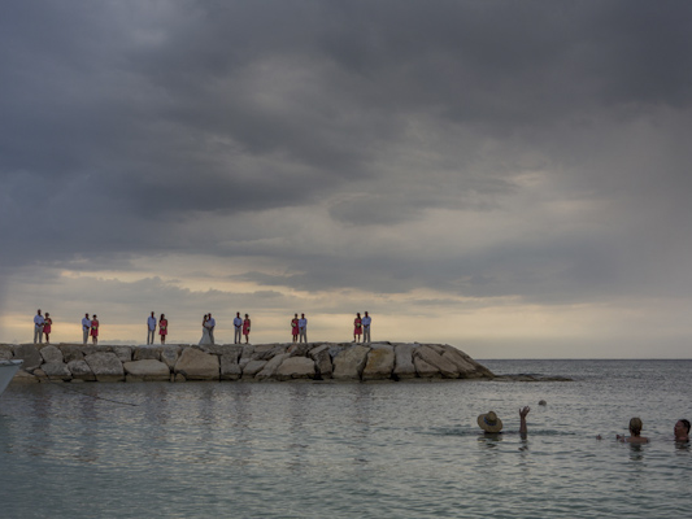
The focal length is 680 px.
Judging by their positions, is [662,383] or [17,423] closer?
[17,423]

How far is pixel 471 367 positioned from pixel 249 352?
16.4 metres

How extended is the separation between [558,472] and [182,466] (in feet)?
27.7

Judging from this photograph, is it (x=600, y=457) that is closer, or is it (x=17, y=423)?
(x=600, y=457)

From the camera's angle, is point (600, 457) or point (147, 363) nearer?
point (600, 457)

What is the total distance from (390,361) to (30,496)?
34.1 m

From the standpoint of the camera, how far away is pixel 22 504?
12.2 meters

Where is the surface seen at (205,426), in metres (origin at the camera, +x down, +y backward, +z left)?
(5.54, -22.82, 4.65)

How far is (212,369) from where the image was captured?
45547mm

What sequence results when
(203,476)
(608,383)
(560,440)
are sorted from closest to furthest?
(203,476), (560,440), (608,383)

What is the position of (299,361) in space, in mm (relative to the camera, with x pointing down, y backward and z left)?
(6788, -45608, 3102)

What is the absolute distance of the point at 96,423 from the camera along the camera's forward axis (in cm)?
2363

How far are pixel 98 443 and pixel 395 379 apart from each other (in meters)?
28.6

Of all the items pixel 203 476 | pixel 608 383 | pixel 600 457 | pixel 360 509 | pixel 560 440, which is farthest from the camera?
pixel 608 383

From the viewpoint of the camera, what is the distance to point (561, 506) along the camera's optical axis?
39.0ft

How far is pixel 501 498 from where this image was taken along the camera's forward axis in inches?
488

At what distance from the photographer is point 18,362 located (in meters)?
30.0

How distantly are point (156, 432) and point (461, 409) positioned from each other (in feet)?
43.6

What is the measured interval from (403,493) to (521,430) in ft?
28.6

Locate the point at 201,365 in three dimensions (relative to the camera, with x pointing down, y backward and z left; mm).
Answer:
(6980, -45311, 9483)

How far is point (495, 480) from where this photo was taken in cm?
1401

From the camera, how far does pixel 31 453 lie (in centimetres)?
1760

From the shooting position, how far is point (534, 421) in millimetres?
25941
